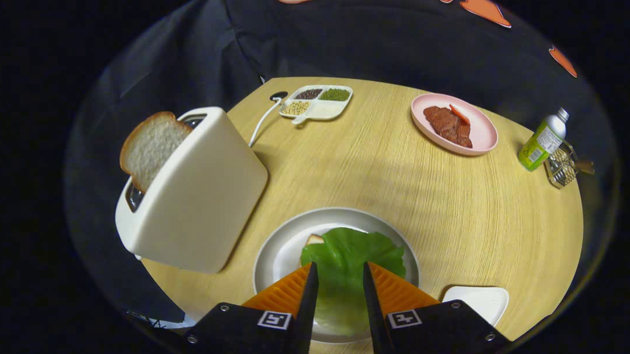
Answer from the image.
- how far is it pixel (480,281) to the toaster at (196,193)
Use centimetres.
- 38.9 centimetres
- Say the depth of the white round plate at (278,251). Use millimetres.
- 230 millimetres
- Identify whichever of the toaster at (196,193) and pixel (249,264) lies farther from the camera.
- pixel (249,264)
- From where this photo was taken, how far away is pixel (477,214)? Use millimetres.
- 206 millimetres
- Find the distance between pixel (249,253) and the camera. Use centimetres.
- 25.1 centimetres
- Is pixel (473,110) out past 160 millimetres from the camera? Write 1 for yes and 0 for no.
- 1
